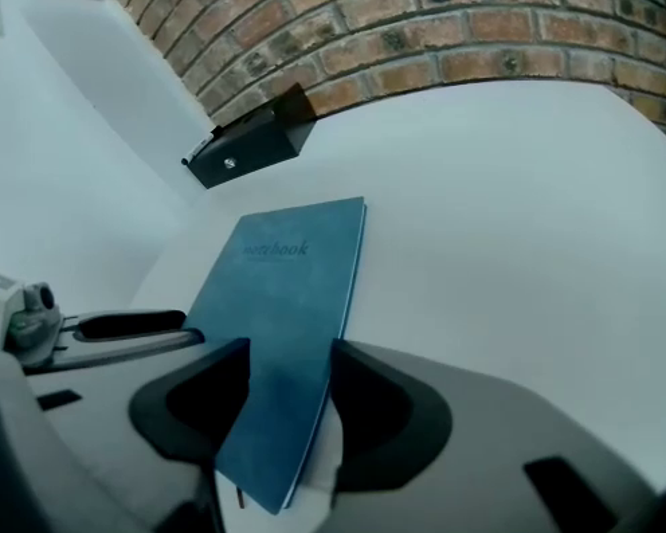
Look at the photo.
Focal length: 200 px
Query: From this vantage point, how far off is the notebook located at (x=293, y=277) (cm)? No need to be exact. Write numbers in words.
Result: Fifteen centimetres
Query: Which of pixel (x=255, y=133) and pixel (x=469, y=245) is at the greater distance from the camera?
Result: Pixel (x=255, y=133)
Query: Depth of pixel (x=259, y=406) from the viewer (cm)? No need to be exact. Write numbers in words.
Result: Twelve centimetres
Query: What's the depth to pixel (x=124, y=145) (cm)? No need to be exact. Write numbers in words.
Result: Twenty-one centimetres
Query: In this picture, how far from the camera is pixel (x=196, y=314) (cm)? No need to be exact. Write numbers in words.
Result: Fifteen centimetres
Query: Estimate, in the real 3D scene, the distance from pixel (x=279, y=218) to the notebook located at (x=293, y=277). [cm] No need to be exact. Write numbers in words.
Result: Seven centimetres
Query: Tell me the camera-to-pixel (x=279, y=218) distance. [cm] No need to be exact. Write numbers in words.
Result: Nineteen centimetres
